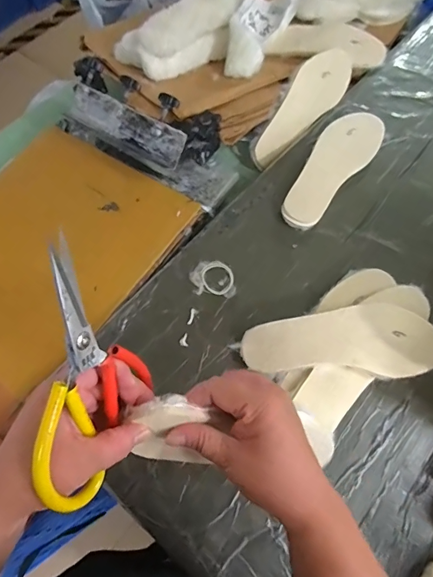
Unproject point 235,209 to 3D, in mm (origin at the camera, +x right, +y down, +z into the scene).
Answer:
(31, -131, 660)

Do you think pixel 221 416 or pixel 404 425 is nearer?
pixel 221 416

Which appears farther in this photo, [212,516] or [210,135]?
[210,135]

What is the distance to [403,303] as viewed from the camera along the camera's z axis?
564 mm

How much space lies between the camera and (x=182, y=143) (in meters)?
0.639

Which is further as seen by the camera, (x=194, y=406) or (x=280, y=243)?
(x=280, y=243)

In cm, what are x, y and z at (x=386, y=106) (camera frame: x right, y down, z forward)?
(31.9, -34.3, 74.9)

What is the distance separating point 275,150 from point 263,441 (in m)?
0.581

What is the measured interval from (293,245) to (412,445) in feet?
1.073

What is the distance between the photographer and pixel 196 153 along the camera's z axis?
0.652 meters

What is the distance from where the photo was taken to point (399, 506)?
0.486 metres

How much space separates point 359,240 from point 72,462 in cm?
53.1

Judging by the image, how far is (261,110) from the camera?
716 mm

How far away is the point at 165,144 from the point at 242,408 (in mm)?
502

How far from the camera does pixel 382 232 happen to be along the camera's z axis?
2.117ft

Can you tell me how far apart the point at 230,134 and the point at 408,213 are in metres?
0.325

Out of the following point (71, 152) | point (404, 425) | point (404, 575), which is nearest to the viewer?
point (404, 575)

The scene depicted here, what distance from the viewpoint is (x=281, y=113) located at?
723 mm

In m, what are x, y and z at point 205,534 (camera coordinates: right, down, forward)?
(-0.013, 0.290, 0.469)

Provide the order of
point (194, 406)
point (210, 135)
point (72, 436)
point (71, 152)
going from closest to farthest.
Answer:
point (72, 436) < point (194, 406) < point (210, 135) < point (71, 152)

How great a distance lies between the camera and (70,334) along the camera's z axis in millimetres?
251

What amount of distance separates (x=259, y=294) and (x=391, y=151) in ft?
1.212

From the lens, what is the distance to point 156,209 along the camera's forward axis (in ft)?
2.232
